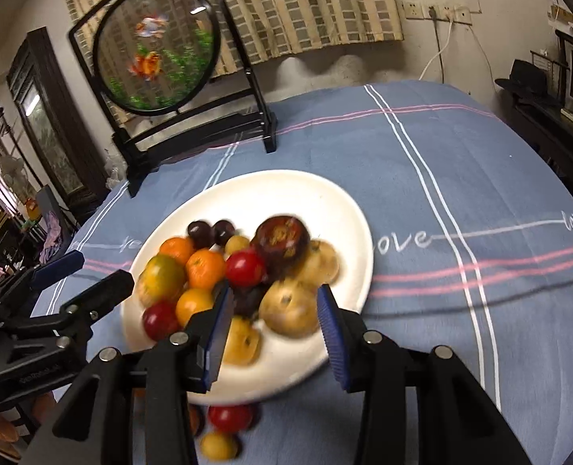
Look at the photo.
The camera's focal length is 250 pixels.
Prompt: Need to know how much deeper pixel 188,191 is than pixel 222,326. Reply in plain English.
Response: Along the optical axis, pixel 188,191 is offset behind pixel 222,326 by 29.3 cm.

Prompt: Find the distance between pixel 276,195 and pixel 188,191. Reply in plain English.
Response: The 3D distance between pixel 276,195 and pixel 188,191 comes to 18.6 cm.

Prompt: Which lies at a shorter distance from the camera: pixel 264,406 or pixel 276,195? Reply in plain English.
Response: Between pixel 264,406 and pixel 276,195, the one more in the foreground is pixel 264,406.

Prompt: Which one is deeper in the image, pixel 87,276 or pixel 76,141? Reply in plain English.
Response: Between pixel 76,141 and pixel 87,276, the one lying at greater depth is pixel 76,141.

Prompt: Estimate depth: pixel 129,265. Reply in plain English.
Response: The camera is separated from pixel 129,265 by 27.8 cm.

Prompt: Any idea how far pixel 76,141 is from pixel 222,326? Reply in plain English.
Response: The segment joining pixel 76,141 and pixel 222,326 has a length of 167.1 cm.

Prompt: How much distance lies between pixel 129,265 and pixel 264,406, point to point? Reply in plain English.
Response: In the real scene, pixel 129,265 and pixel 264,406 are separated by 25.0 cm, point to point.

